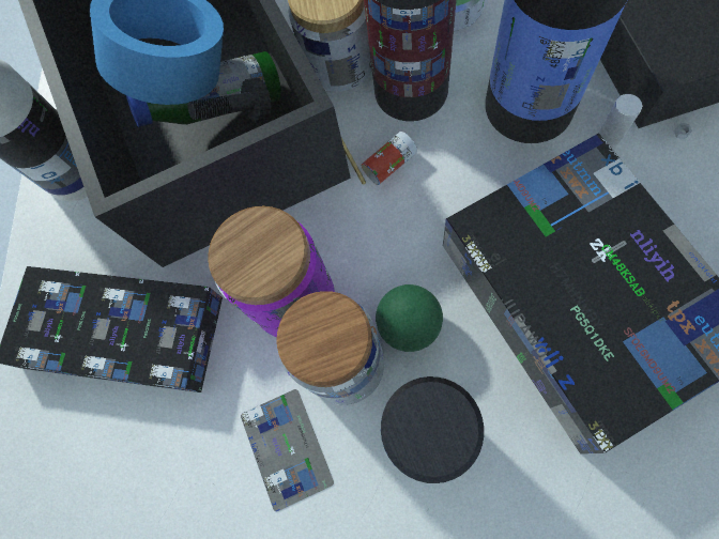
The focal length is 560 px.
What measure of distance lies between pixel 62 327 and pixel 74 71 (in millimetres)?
236

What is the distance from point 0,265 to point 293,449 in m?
1.326

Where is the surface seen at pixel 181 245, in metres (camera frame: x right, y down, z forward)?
(-0.163, -0.022, 0.522)

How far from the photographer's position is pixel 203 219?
501 mm

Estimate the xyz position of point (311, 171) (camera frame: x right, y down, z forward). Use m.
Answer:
(-0.043, -0.088, 0.511)

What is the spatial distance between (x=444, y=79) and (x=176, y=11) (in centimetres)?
25.1

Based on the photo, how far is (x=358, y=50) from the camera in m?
0.536

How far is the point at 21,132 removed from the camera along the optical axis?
472 mm

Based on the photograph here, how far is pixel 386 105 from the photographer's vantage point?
557 mm

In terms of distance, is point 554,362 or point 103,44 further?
point 103,44

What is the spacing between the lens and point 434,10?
17.01 inches

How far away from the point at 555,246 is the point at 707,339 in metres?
0.128

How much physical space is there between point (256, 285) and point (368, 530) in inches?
8.77

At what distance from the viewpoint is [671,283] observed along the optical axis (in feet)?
1.400

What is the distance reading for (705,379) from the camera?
0.403 metres

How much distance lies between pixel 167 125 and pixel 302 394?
12.34 inches

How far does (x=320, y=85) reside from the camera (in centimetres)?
44.8

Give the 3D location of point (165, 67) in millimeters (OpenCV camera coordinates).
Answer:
(-156, -162, 457)

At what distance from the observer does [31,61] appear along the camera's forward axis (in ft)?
5.485
